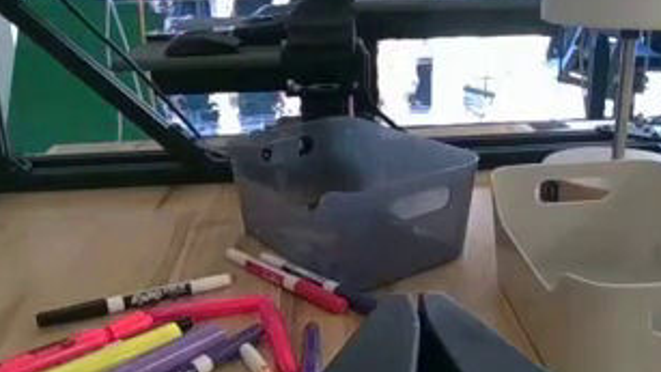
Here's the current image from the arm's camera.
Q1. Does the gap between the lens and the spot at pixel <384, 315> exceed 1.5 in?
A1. yes

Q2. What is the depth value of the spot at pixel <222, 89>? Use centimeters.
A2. 113.6 cm

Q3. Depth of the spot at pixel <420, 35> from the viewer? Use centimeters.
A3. 112.3 cm

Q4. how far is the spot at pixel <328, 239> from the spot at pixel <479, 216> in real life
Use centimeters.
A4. 19.8 cm

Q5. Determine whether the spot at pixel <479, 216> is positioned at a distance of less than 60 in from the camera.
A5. yes

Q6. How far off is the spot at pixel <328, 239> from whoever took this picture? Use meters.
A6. 0.491 m

